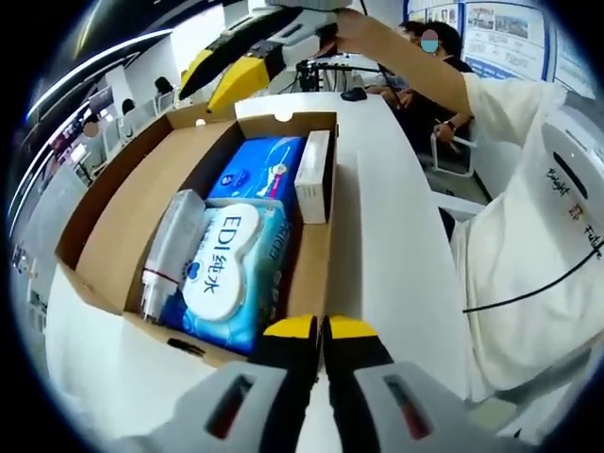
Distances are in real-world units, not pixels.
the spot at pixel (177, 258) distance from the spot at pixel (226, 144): 17.4 centimeters
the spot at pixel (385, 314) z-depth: 17.5 centimeters
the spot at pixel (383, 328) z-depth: 16.7 centimeters
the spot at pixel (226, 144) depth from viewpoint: 23.7 centimeters
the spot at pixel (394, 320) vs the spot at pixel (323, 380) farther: the spot at pixel (394, 320)
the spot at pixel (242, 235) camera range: 16.0 centimeters
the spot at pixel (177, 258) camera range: 13.5 centimeters
